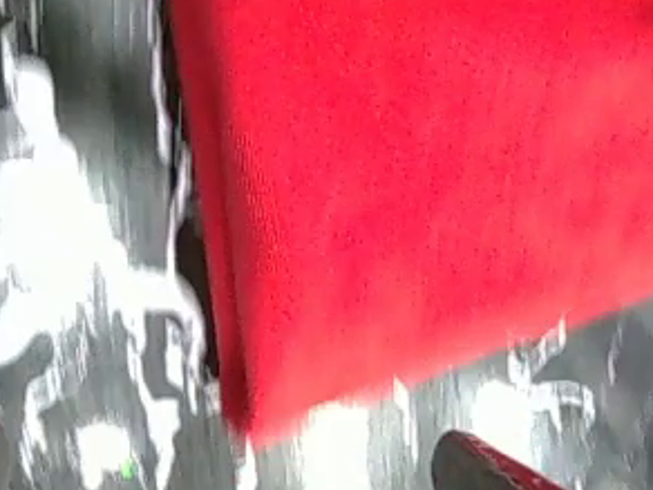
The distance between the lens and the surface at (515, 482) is 11.7 centimeters.
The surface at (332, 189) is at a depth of 17.9 centimeters.
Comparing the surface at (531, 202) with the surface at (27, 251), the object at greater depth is the surface at (531, 202).
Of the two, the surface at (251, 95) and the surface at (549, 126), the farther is the surface at (549, 126).
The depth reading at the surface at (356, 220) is 18.6 centimeters.
